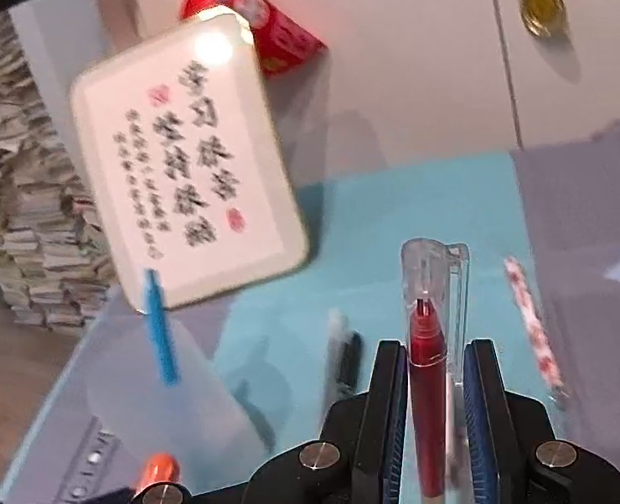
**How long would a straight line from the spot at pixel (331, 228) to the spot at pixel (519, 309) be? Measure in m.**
The distance from the spot at pixel (331, 228) to the spot at pixel (519, 309) is 0.214 m.

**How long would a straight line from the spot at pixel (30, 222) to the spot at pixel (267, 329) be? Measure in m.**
The distance from the spot at pixel (30, 222) to the spot at pixel (267, 329) is 1.153 m.

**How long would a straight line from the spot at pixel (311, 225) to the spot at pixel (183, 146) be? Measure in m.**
The distance from the spot at pixel (311, 225) to the spot at pixel (183, 146) is 0.148 m.

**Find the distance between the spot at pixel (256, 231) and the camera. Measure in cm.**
The camera sees the spot at pixel (256, 231) at a depth of 45.4 cm.

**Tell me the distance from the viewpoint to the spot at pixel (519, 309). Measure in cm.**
From where the picture was taken, the spot at pixel (519, 309) is about 32.6 cm away.

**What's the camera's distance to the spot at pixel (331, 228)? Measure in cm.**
The distance between the lens and the spot at pixel (331, 228) is 49.3 cm.

